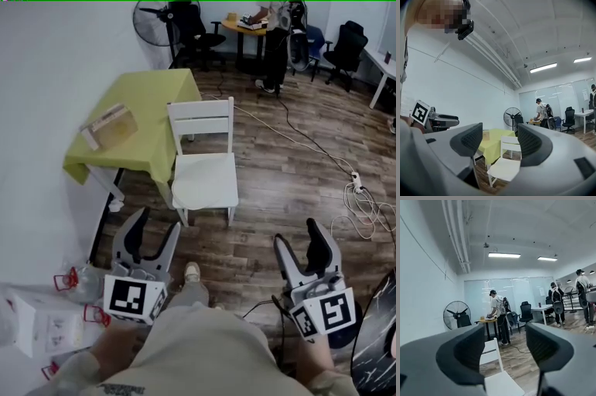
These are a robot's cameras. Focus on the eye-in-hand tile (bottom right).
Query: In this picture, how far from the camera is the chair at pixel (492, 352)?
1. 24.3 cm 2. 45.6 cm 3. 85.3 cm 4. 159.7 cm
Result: 3. 85.3 cm
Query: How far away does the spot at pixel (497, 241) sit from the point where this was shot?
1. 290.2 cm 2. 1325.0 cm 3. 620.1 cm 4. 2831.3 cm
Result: 1. 290.2 cm
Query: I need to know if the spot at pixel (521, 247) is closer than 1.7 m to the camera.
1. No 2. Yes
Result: 1. No
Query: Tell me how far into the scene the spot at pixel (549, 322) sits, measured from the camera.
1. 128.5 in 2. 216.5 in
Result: 1. 128.5 in
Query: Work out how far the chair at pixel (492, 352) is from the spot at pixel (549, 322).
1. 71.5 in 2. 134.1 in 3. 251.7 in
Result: 2. 134.1 in
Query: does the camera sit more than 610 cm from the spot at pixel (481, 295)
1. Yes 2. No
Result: 2. No
